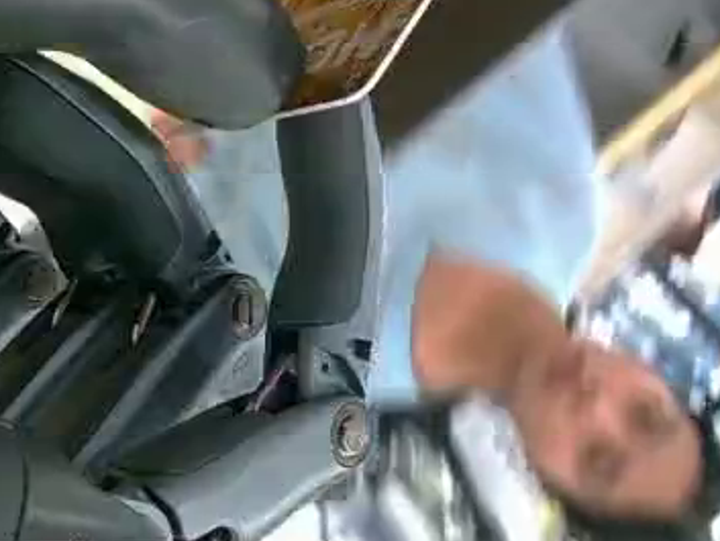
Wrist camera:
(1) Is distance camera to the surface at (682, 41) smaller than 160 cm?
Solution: no
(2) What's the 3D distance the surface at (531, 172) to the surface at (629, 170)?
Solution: The 3D distance between the surface at (531, 172) and the surface at (629, 170) comes to 225 cm.
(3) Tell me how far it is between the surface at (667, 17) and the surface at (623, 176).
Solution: Measured point to point, the surface at (667, 17) and the surface at (623, 176) are 54 cm apart.
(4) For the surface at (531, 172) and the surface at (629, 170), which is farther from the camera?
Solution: Comparing the surface at (531, 172) with the surface at (629, 170), the object at greater depth is the surface at (629, 170).
